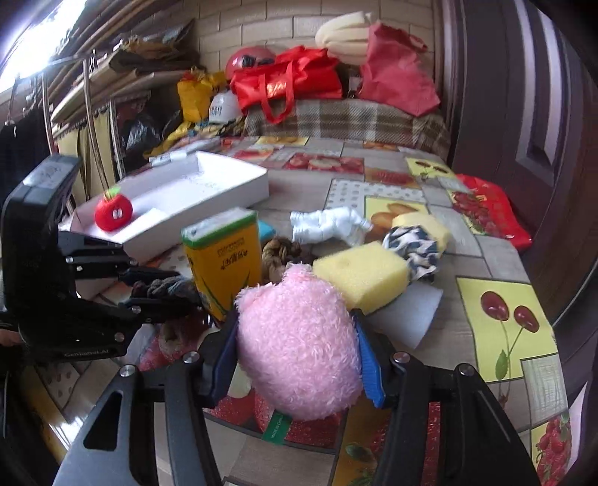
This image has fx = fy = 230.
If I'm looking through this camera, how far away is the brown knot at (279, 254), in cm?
Roughly 20.8 centimetres

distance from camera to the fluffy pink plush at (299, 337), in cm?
Roughly 8.9 centimetres

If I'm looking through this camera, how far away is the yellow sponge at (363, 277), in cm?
Roughly 13.2 centimetres

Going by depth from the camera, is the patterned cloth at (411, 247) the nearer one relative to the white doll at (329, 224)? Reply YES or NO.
YES

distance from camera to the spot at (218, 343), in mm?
Roughly 86 millimetres

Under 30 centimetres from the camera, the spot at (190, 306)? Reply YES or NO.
YES

